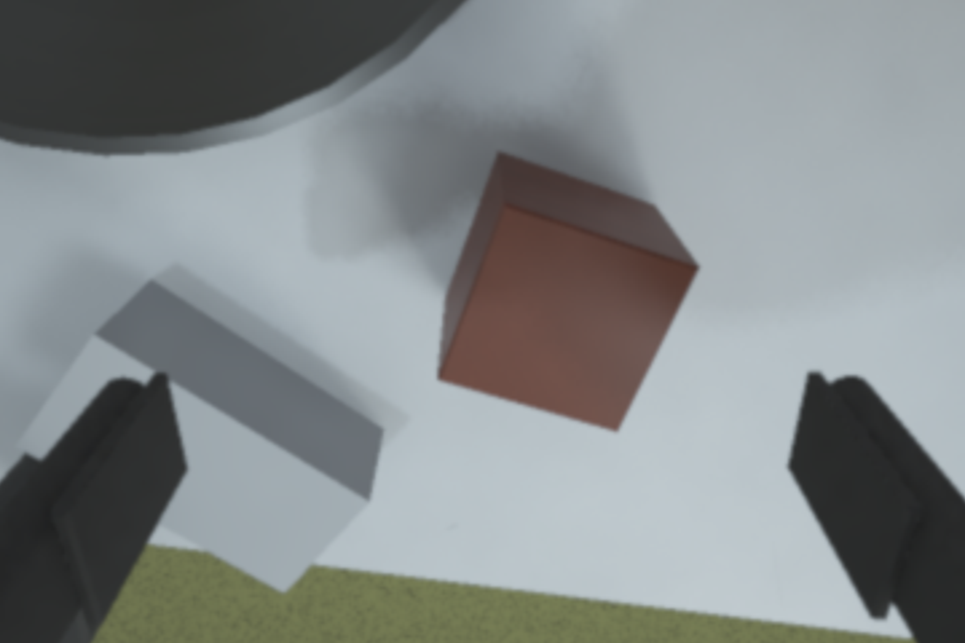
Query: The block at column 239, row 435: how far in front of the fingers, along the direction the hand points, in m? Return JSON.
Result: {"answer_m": 0.031}
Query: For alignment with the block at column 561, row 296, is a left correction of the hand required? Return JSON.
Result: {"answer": false}
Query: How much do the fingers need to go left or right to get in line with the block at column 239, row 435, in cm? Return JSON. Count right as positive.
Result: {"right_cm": -4.7}
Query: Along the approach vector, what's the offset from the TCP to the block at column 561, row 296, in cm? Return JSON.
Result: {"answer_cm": 2.3}
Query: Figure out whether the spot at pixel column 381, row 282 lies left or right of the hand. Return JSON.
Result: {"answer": "left"}
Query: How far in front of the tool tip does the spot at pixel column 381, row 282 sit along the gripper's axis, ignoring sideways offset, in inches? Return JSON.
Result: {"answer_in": 2.2}
